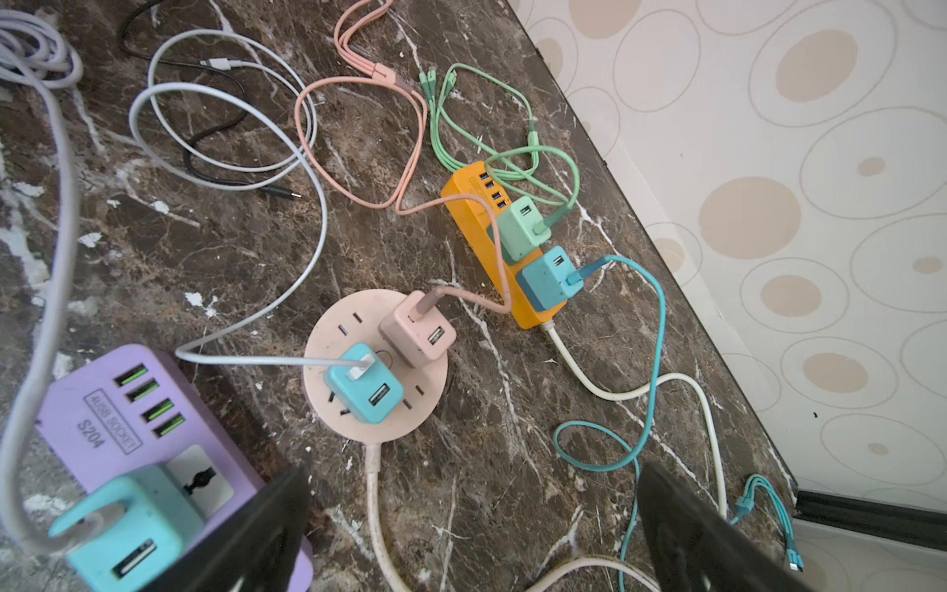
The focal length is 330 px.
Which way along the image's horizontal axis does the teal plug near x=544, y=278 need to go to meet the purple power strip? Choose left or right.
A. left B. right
A.
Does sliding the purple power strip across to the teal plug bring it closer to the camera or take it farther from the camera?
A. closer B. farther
B.
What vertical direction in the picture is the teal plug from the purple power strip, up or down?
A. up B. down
A.
